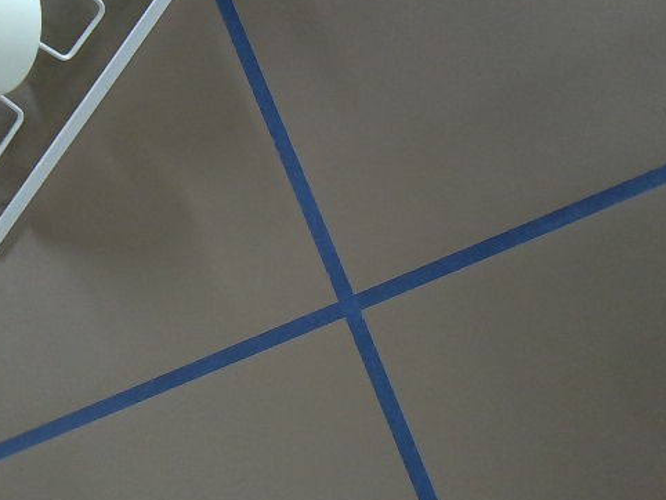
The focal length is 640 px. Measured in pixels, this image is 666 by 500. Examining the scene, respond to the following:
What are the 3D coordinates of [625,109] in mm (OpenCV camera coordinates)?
(165, -79, 369)

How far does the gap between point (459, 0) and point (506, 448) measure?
261 millimetres

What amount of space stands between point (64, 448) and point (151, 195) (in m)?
0.165

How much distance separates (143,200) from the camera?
0.400m

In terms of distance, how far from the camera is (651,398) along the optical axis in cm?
34.8

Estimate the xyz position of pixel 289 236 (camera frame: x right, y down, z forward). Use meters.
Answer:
(-0.026, -0.008, 0.385)

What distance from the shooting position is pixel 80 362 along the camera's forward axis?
1.287ft

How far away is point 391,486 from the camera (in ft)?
1.181

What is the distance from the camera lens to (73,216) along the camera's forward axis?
1.328 feet

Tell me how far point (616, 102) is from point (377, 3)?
151 mm

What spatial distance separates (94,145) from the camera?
0.409m

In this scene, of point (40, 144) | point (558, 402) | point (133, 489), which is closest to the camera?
point (558, 402)

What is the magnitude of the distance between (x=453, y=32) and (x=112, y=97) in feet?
0.709

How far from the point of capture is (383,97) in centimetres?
38.8

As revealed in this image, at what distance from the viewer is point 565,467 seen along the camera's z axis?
1.147 ft

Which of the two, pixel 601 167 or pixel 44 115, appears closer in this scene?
pixel 601 167

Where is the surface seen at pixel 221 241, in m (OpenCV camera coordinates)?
(-0.068, -0.005, 0.390)

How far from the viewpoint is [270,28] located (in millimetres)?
403

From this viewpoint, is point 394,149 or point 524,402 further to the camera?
point 394,149

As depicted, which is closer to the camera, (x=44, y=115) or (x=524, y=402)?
(x=524, y=402)

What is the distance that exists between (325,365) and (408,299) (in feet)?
0.202

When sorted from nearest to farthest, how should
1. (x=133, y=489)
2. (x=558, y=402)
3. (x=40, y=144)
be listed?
1. (x=558, y=402)
2. (x=133, y=489)
3. (x=40, y=144)

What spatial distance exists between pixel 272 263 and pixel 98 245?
113mm
